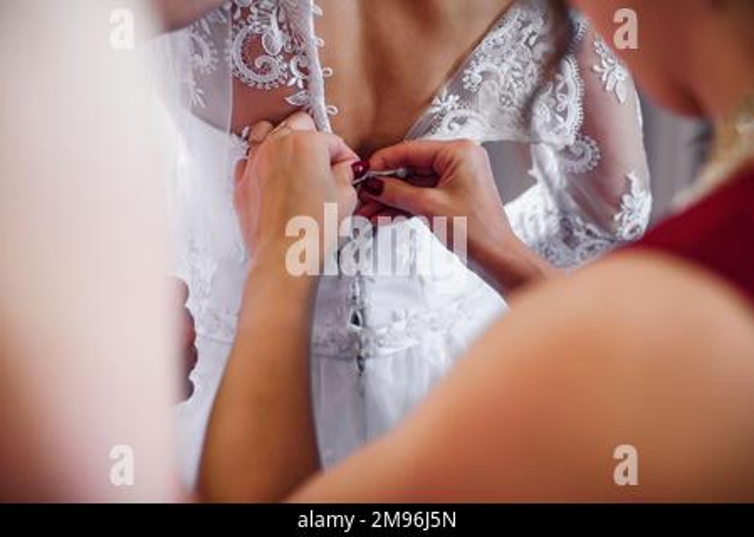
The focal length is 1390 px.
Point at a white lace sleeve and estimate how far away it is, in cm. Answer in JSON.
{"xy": [588, 163], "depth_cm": 126.5}
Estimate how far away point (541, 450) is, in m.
0.97
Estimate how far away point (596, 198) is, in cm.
127.4
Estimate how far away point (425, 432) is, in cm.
101.0
